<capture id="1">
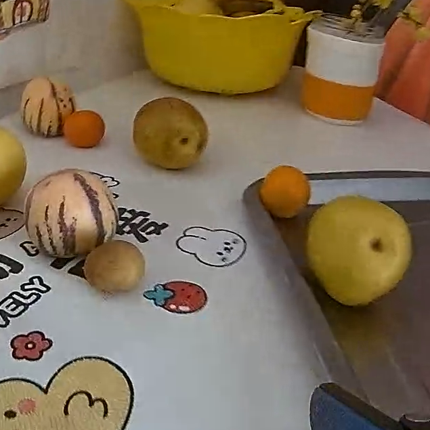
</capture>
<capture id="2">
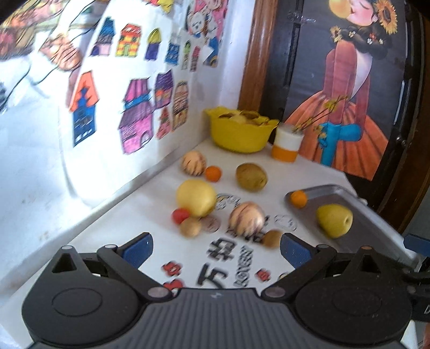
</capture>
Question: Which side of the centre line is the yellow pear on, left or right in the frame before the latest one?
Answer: right

